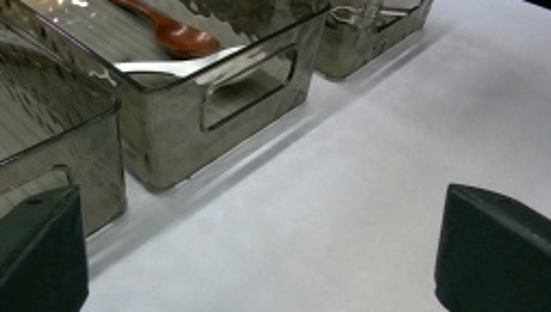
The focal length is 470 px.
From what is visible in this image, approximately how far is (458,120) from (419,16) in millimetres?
126

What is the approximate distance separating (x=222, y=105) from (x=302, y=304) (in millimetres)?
161

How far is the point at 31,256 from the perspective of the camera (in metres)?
0.070

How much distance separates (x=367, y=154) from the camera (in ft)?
1.089

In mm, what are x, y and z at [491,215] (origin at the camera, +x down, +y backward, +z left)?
(10, -81, -35)

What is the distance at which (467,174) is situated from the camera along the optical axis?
0.331 metres

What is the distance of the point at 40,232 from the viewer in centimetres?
7.4

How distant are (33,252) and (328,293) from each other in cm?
19.6

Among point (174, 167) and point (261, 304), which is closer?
point (261, 304)

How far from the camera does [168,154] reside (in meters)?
0.261

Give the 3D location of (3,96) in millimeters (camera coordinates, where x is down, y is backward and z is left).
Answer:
(-43, -320, 195)

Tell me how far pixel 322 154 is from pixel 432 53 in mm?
187

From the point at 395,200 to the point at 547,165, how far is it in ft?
0.409

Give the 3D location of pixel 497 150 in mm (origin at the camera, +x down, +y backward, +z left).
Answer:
(-3, -353, -157)

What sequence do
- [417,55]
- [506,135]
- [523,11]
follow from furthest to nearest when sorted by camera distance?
[523,11], [417,55], [506,135]

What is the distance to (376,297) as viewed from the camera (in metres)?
0.249

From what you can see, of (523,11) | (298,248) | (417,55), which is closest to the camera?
(298,248)

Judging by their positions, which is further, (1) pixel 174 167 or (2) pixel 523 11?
(2) pixel 523 11

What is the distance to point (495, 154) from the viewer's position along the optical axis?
0.350m

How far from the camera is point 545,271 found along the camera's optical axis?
7.2 centimetres

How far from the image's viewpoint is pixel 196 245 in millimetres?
255

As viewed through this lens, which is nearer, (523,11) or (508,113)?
(508,113)

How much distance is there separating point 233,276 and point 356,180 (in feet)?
0.361
